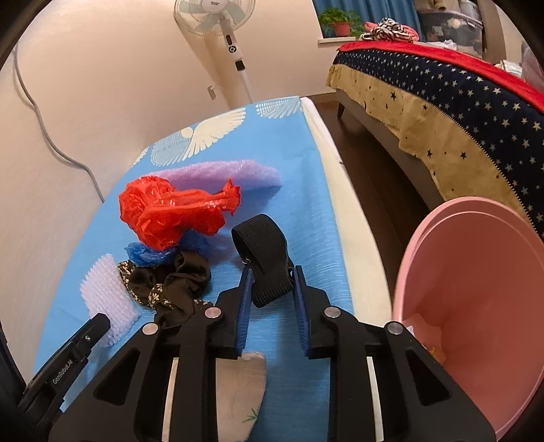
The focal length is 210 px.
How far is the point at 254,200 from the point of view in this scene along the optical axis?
0.701 feet

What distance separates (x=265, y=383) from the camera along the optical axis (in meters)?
0.096

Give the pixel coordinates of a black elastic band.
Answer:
(264,244)

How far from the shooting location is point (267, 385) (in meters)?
0.095

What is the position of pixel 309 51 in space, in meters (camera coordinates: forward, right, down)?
(1.051, 0.255, -1.168)

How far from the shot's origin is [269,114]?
373mm

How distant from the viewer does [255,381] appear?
9.7 centimetres

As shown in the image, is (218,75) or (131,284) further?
(218,75)

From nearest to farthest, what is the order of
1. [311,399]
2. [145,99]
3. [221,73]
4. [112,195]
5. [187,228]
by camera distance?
[311,399]
[187,228]
[112,195]
[145,99]
[221,73]

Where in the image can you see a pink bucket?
(476,272)

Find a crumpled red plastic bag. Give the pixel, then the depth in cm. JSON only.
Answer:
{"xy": [164, 214], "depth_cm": 12.4}

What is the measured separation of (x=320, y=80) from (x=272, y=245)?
5.051 feet

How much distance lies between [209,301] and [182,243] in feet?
0.158

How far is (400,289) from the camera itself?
11.6cm

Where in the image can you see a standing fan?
(218, 20)

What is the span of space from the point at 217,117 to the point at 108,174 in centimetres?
30.5

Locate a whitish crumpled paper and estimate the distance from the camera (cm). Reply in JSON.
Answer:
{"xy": [238, 384], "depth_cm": 9.7}

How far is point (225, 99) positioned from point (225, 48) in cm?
39.7

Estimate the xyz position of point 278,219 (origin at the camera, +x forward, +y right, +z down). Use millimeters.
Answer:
(185, 6, -3)

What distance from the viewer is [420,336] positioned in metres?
0.278

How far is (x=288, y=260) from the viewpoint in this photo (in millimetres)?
131

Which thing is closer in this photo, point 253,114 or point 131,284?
point 131,284

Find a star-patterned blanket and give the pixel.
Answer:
(459, 91)
